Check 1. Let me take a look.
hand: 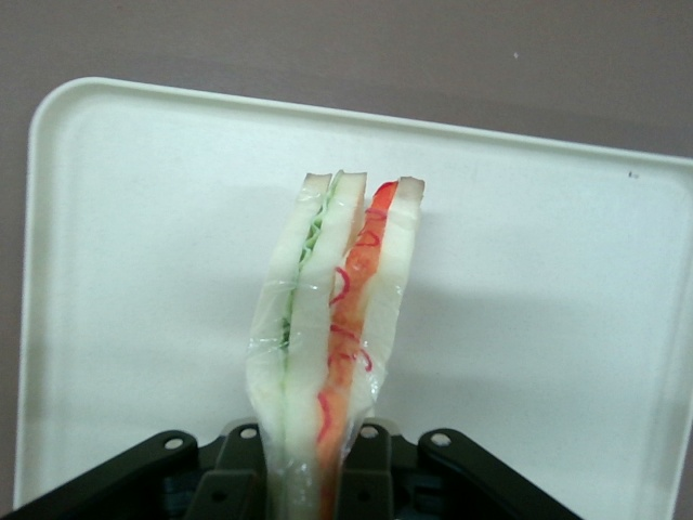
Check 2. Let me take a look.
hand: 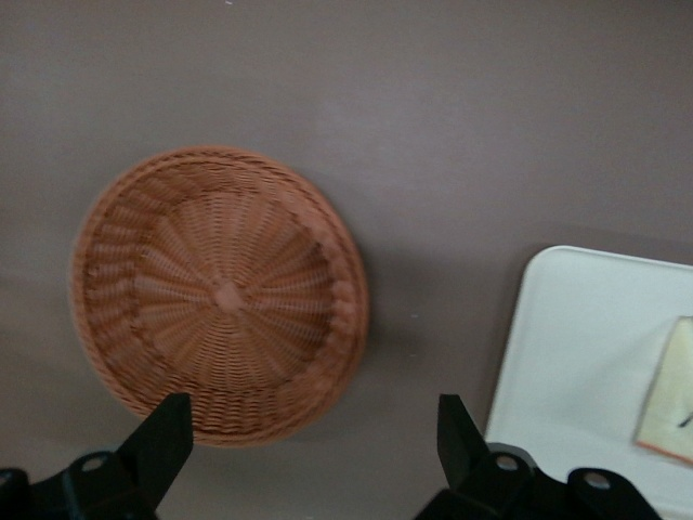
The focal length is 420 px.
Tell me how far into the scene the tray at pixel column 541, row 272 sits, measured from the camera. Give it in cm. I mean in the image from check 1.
Depth: 24.0 centimeters.
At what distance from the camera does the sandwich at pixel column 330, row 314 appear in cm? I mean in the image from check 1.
Its depth is about 12.5 centimeters.
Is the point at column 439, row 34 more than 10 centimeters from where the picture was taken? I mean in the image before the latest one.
yes
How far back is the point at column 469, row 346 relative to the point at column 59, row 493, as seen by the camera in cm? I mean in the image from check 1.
It's 14.9 centimeters deeper.
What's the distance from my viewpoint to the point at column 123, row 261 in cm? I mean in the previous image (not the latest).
Around 22.7 centimeters.
